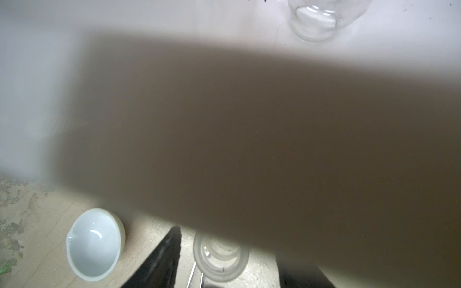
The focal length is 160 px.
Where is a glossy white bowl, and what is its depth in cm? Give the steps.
Location: (95, 241)
Edges: (69, 232), (119, 257)
Apparent size = √((119 − 69)² + (257 − 232)²) = 56 px
Actual size ≈ 6.2 cm
Distance from the camera = focal length × actual size ÷ apparent size = 160 × 6.2 ÷ 56 = 17.7 cm
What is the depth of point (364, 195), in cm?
15.7
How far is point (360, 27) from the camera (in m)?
0.171
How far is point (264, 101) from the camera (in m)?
0.179
